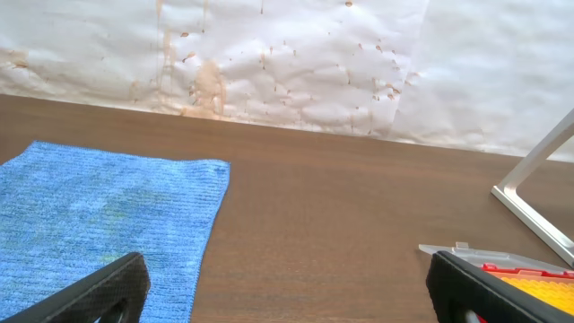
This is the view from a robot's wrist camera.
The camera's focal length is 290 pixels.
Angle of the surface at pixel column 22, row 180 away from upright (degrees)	90
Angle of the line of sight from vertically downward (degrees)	60
